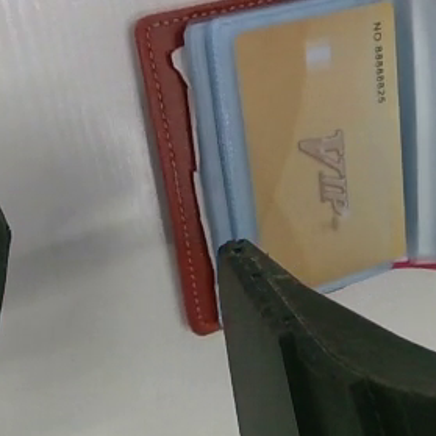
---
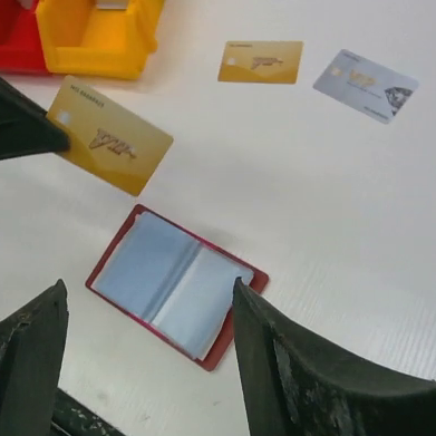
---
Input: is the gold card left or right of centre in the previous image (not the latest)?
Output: right
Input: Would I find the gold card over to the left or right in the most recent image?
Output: left
